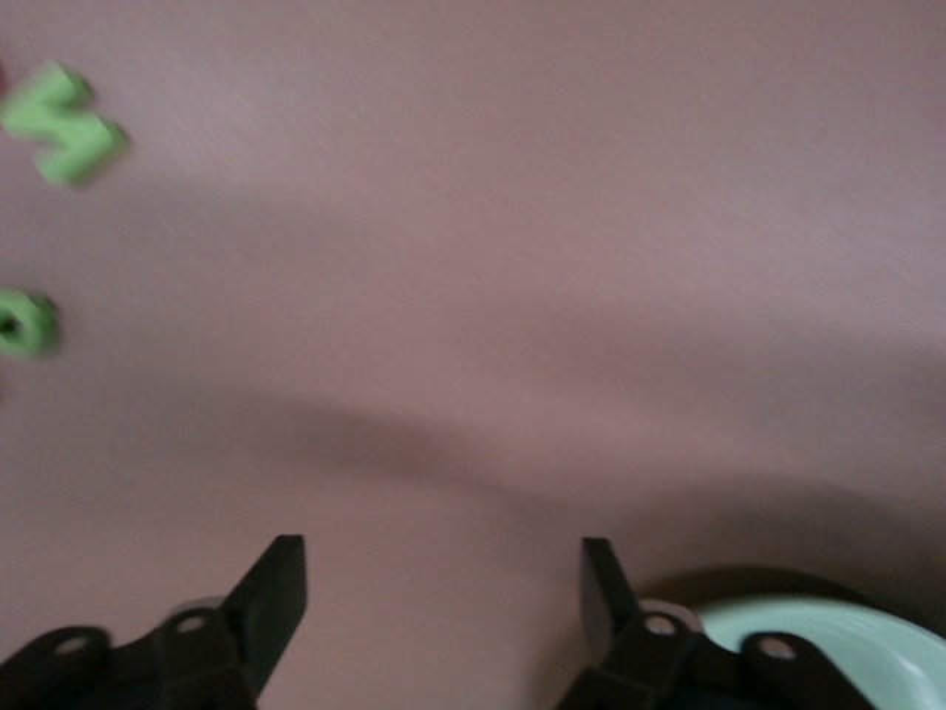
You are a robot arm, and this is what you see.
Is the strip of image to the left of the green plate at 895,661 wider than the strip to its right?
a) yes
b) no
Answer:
a)
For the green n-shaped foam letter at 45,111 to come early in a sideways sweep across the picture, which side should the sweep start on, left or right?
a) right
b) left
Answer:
b)
